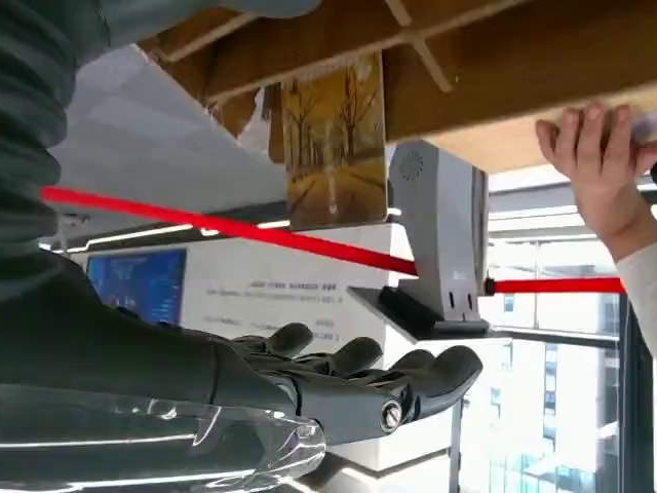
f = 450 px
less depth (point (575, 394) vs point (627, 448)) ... point (627, 448)
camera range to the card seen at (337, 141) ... 0.18 m
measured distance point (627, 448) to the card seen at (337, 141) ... 3.24 m
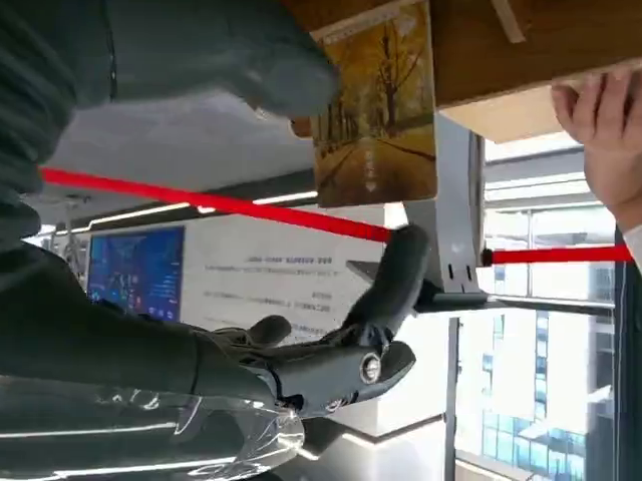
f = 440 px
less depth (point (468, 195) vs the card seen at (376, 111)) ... the card seen at (376, 111)
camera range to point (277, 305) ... 3.92 m
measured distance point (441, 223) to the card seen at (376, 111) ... 1.16 m
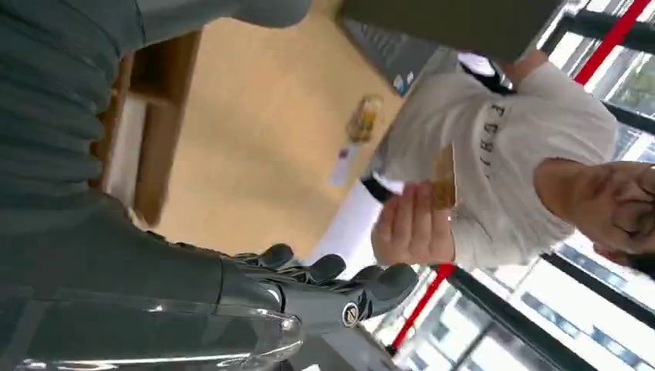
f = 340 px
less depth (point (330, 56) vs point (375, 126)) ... point (330, 56)
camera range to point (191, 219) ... 0.45 m
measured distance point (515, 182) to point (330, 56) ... 0.50 m
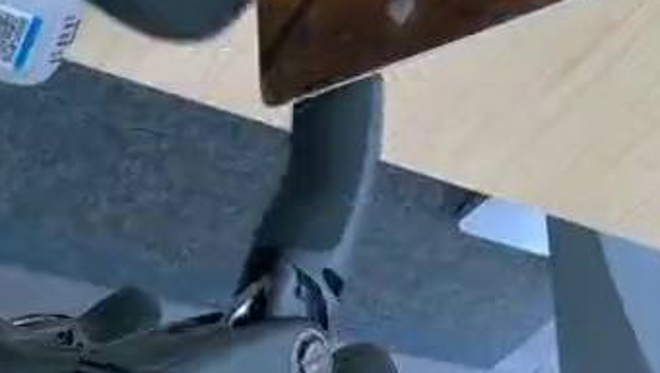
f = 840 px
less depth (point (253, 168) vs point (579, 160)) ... point (579, 160)
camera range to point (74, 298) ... 1.66 m
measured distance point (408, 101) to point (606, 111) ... 0.09 m
